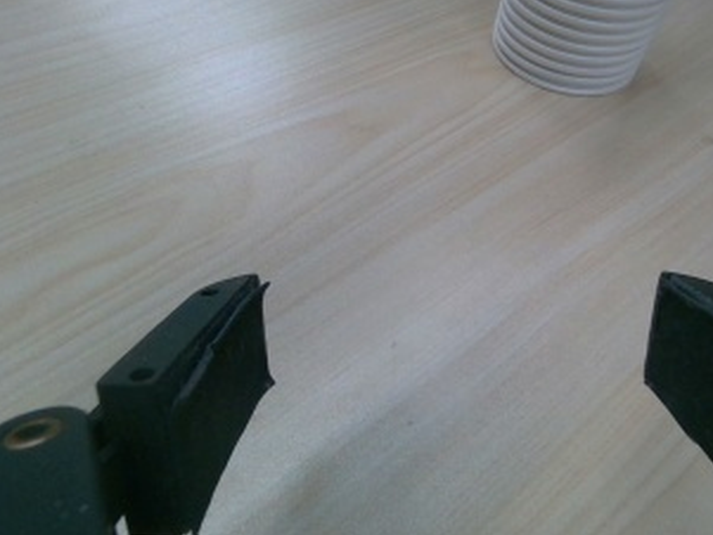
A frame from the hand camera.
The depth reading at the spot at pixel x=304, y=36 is 25.2cm.
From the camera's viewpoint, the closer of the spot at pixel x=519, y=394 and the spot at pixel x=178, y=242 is the spot at pixel x=519, y=394.
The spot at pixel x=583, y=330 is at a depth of 16.2cm.
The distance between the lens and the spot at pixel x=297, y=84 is 23.1cm.
